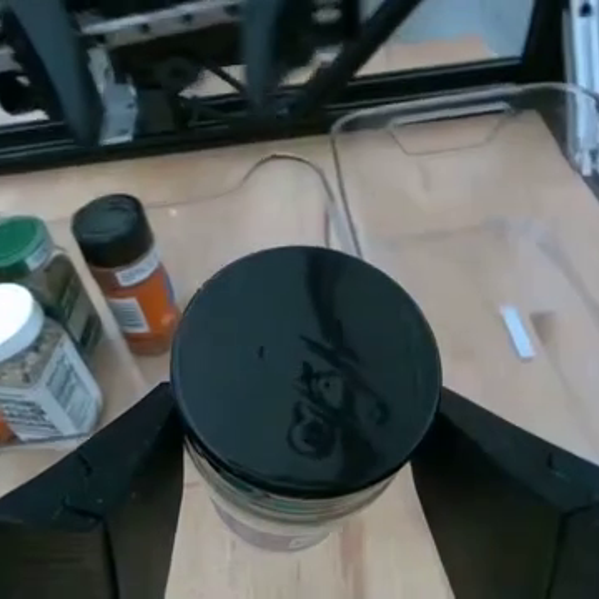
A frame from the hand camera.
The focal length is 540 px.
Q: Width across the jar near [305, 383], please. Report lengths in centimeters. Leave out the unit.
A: 4.0
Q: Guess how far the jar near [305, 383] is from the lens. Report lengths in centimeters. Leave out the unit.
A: 8.0
